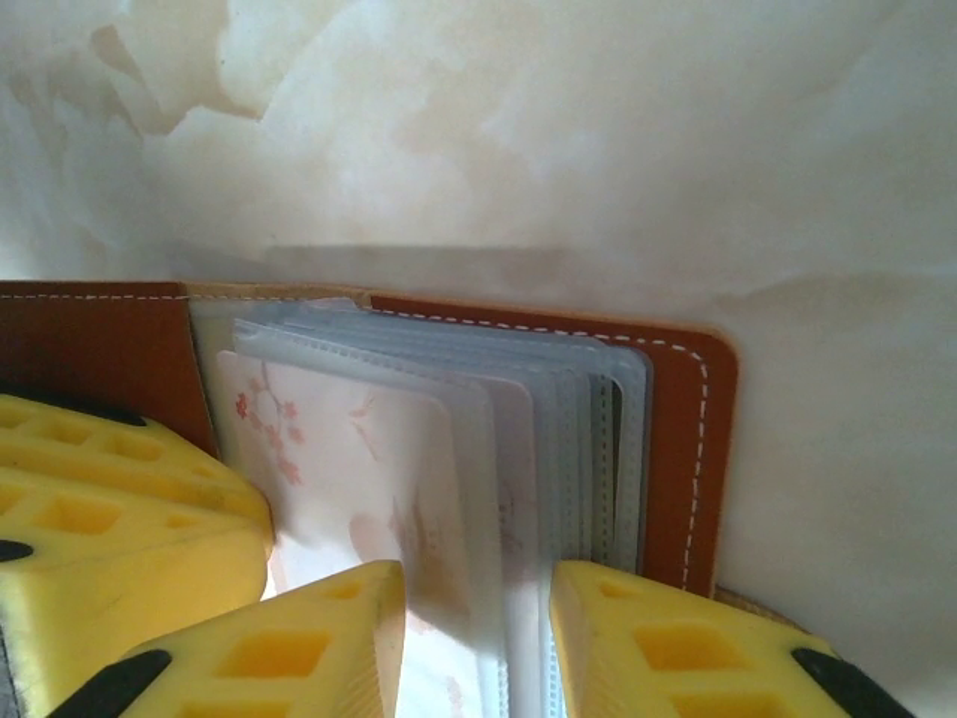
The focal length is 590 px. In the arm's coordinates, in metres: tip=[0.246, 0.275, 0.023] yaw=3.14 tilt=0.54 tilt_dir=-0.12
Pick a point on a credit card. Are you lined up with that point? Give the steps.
Credit card: at (344, 465)
Where the gripper would land: (482, 587)
Offset right in the picture ~ -0.025 m
Offset up in the picture ~ 0.017 m
Picture right, in the arm's axes = (cos(yaw), sin(yaw)) = (cos(3.14), sin(3.14)) = (-1.000, 0.002)
Picture up, in the arm's axes = (-sin(yaw), cos(yaw)) = (-0.002, -1.000)
Move = offset right * picture right + offset up * picture up = -0.025 * (-1.000, 0.002) + 0.017 * (-0.002, -1.000) = (0.025, -0.017) m
Goal = tip + move = (0.246, 0.275) + (0.025, -0.017) = (0.271, 0.258) m
Length of the move = sqrt(0.025**2 + (-0.017)**2) = 0.030 m
Lined up (within 0.02 m)? 0.030 >= 0.02, so no
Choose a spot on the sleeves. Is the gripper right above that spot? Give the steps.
Sleeves: at (576, 433)
Where the gripper would land: (482, 587)
Offset right in the picture ~ 0.012 m
Offset up in the picture ~ 0.029 m
Picture right, in the arm's axes = (cos(yaw), sin(yaw)) = (cos(3.14), sin(3.14)) = (-1.000, 0.002)
Picture up, in the arm's axes = (-sin(yaw), cos(yaw)) = (-0.002, -1.000)
Move = offset right * picture right + offset up * picture up = 0.012 * (-1.000, 0.002) + 0.029 * (-0.002, -1.000) = (-0.012, -0.029) m
Goal = tip + move = (0.246, 0.275) + (-0.012, -0.029) = (0.234, 0.246) m
Length of the move = sqrt((-0.012)**2 + (-0.029)**2) = 0.031 m
Lined up (within 0.02 m)? 0.031 >= 0.02, so no
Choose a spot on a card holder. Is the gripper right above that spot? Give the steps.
Card holder: at (696, 433)
Where the gripper would land: (482, 587)
Offset right in the picture ~ 0.026 m
Offset up in the picture ~ 0.030 m
Picture right, in the arm's axes = (cos(yaw), sin(yaw)) = (cos(3.14), sin(3.14)) = (-1.000, 0.002)
Picture up, in the arm's axes = (-sin(yaw), cos(yaw)) = (-0.002, -1.000)
Move = offset right * picture right + offset up * picture up = 0.026 * (-1.000, 0.002) + 0.030 * (-0.002, -1.000) = (-0.026, -0.030) m
Goal = tip + move = (0.246, 0.275) + (-0.026, -0.030) = (0.220, 0.245) m
Length of the move = sqrt((-0.026)**2 + (-0.030)**2) = 0.040 m
Lined up (within 0.02 m)? 0.040 >= 0.02, so no
